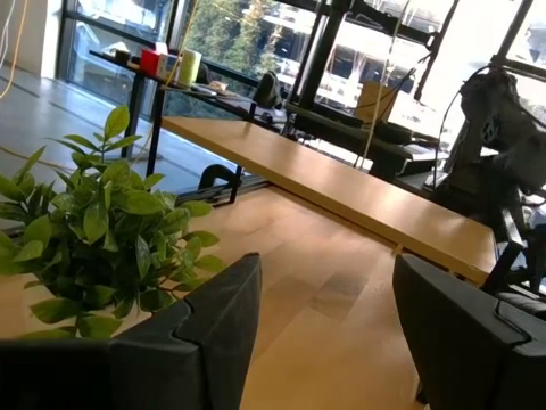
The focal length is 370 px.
The 3D distance between the spot at pixel (25,50) and the spot at pixel (478,310) comes to 186.7 inches.
The distance from the camera to the spot at pixel (312,351) is 14.5 inches.
The photo places the spot at pixel (522,171) at a depth of 19.3 inches.
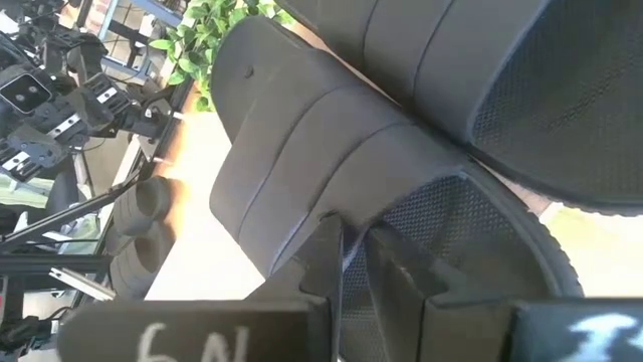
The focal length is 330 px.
The 3D distance between the spot at pixel (413,297) and the spot at pixel (201,135) comes to 23.3 inches.
The distance from the camera to the spot at pixel (413,297) is 2.5 inches.
The photo places the spot at pixel (96,276) at a depth of 29.9 inches.
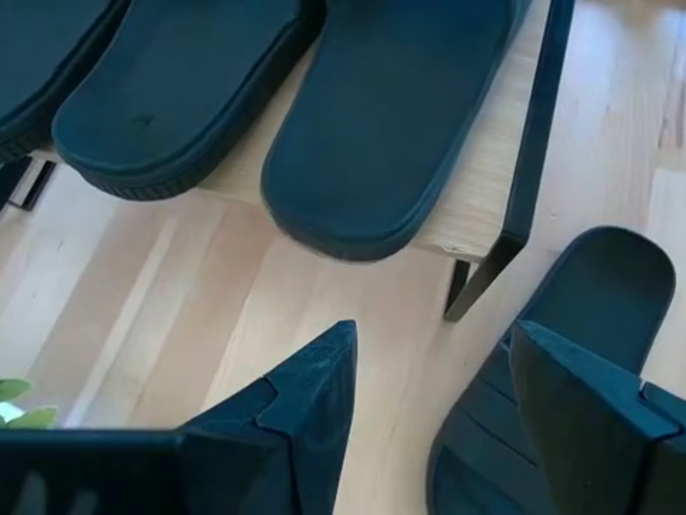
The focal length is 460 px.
The 3D distance between the spot at pixel (382,235) and the spot at pixel (552,145) comes to 10.5 inches.
The distance from the camera to the spot at pixel (382,235) is 7.2 inches.
The photo places the spot at pixel (87,379) at a depth of 14.2 inches.
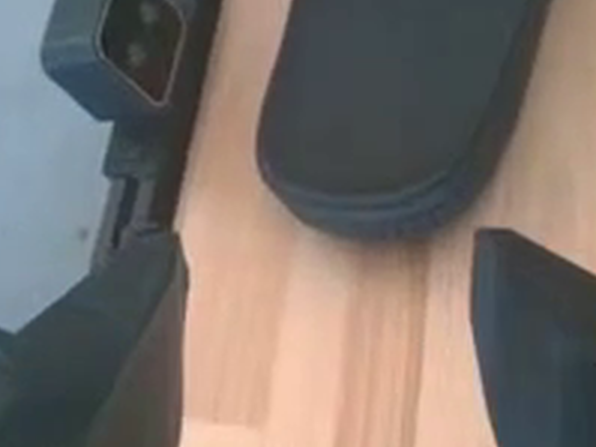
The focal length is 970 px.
The 3D distance between the spot at pixel (582,322) and the spot at pixel (220,208) comes to 10.6 inches.
The distance from the camera to the spot at pixel (582,322) is 3.2 inches.
The photo places the spot at pixel (106,115) at a depth of 13.9 inches.
